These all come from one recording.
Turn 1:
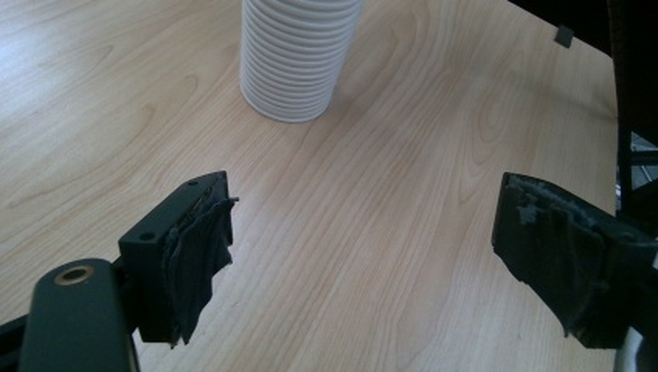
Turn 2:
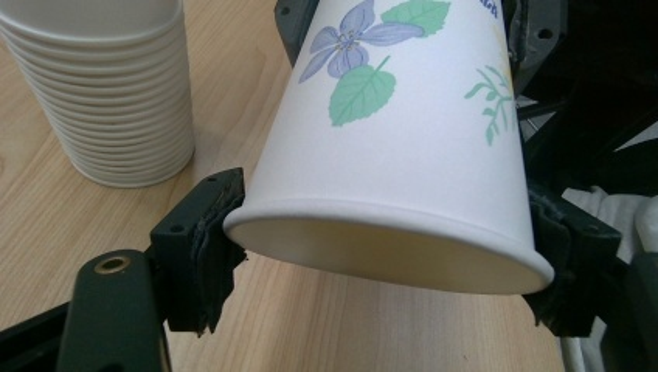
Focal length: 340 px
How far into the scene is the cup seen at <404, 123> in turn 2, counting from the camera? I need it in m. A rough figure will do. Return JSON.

{"value_m": 0.06}

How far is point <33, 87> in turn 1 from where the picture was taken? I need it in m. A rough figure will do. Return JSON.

{"value_m": 0.22}

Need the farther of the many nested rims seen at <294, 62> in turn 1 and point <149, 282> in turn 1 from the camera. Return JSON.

{"value": "many nested rims seen at <294, 62> in turn 1"}

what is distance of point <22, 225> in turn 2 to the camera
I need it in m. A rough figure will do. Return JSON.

{"value_m": 0.17}

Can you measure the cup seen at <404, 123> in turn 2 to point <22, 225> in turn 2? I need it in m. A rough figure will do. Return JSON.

{"value_m": 0.21}

